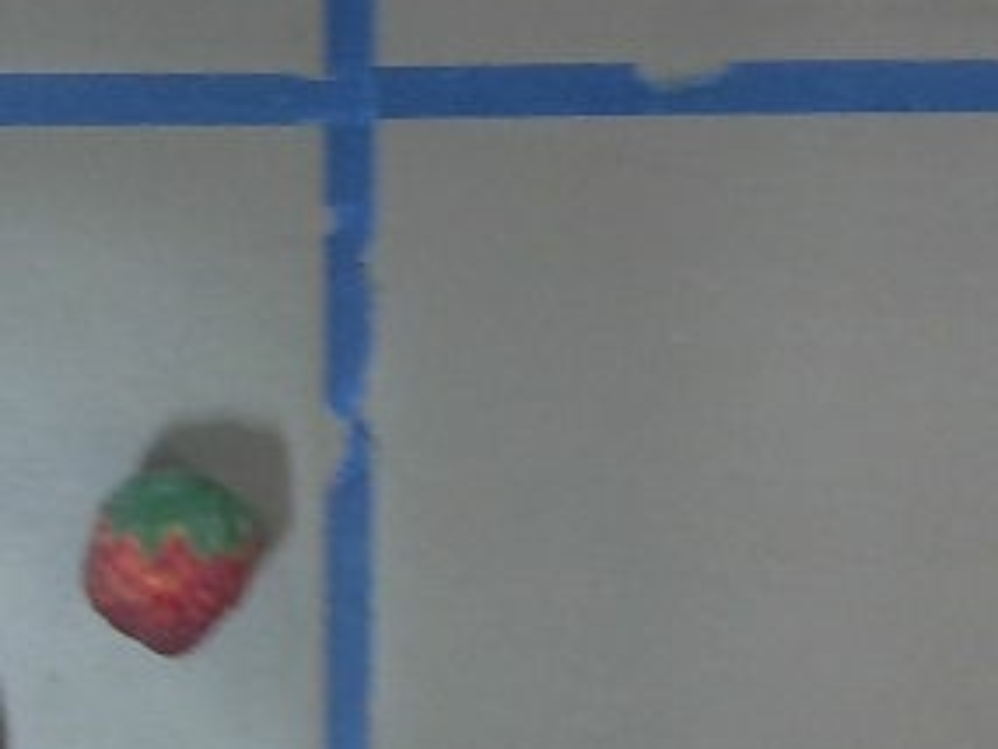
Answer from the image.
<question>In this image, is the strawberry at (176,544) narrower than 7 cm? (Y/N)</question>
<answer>Y</answer>
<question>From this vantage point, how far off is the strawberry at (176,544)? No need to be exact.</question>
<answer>The estimated depth of the strawberry at (176,544) from the camera is 29 cm.</answer>
